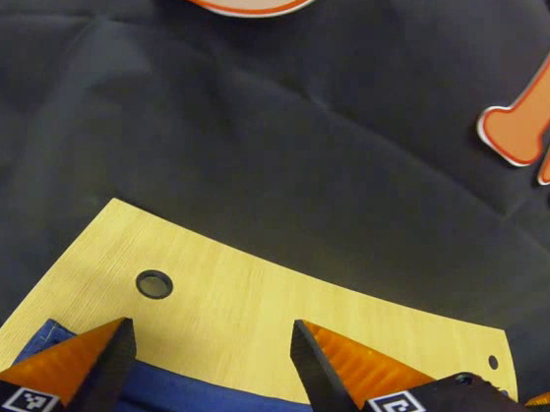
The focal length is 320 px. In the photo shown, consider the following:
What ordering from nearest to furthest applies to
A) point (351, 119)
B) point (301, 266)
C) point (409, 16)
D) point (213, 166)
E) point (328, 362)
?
point (328, 362) → point (409, 16) → point (351, 119) → point (213, 166) → point (301, 266)

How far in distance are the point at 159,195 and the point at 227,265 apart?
7.22 inches

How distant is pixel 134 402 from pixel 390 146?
0.469 m

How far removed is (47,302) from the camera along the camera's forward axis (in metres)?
0.319

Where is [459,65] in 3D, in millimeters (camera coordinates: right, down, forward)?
(215, -170, 274)

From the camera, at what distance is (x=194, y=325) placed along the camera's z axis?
41.3cm

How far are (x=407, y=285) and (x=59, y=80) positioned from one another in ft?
2.473

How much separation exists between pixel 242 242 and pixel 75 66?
0.433 m

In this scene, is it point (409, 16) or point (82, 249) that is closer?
point (409, 16)

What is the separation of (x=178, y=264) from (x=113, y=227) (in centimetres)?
13.3

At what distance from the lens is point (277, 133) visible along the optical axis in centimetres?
38.9

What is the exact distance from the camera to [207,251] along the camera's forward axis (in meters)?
0.541

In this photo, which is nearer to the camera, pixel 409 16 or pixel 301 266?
pixel 409 16

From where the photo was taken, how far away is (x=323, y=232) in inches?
20.07

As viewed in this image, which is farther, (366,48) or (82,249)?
(82,249)

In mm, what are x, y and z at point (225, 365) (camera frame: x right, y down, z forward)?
(-58, 251, 381)

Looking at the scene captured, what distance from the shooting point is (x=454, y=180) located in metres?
0.395

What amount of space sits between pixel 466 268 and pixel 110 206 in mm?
697

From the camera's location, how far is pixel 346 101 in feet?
1.110

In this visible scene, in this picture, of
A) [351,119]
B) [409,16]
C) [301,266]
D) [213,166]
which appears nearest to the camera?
[409,16]

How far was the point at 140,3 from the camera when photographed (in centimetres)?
28.5

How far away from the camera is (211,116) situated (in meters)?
0.390

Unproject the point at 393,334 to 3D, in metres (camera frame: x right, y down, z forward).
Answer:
(0.258, 0.301, 0.579)
